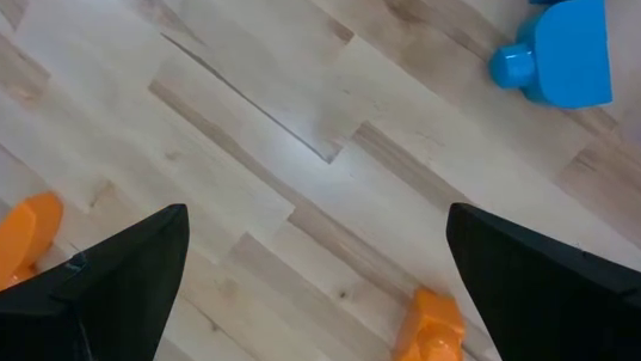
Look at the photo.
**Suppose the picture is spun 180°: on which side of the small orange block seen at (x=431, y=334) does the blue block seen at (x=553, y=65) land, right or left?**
Left

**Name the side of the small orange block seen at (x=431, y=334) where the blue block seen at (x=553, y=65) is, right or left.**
Right

